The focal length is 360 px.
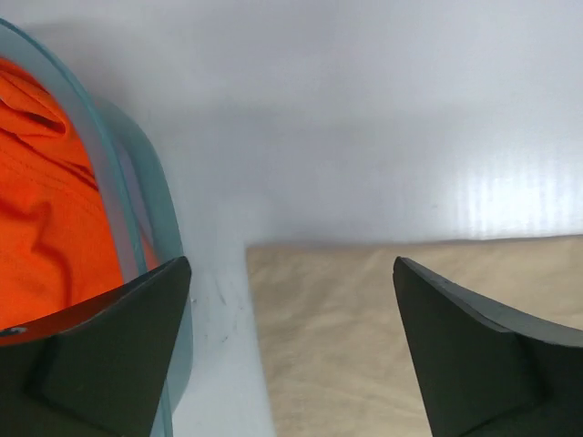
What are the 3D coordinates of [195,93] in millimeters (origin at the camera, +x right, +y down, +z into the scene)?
(-50, -64, 185)

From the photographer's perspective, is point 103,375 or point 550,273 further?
point 550,273

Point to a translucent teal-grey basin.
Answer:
(137, 182)

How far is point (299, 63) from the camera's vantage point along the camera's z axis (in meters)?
0.166

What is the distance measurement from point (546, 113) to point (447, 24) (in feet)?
0.178

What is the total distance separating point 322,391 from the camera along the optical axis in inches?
8.57

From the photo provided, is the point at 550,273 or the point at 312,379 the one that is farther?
the point at 312,379

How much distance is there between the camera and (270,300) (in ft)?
0.680

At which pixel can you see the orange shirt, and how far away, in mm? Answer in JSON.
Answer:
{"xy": [46, 201], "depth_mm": 221}

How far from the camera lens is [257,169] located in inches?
7.35

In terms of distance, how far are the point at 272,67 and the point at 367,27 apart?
0.151 feet

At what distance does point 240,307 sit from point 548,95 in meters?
0.186

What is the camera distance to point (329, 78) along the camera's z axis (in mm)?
164

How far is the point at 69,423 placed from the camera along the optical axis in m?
0.073

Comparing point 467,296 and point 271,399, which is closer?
point 467,296

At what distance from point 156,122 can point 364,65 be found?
115 millimetres

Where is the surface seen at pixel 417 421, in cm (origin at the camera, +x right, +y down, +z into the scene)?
(7.4, 12.1, 20.5)

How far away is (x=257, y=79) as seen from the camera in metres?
0.174

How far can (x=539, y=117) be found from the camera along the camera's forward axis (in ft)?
0.474
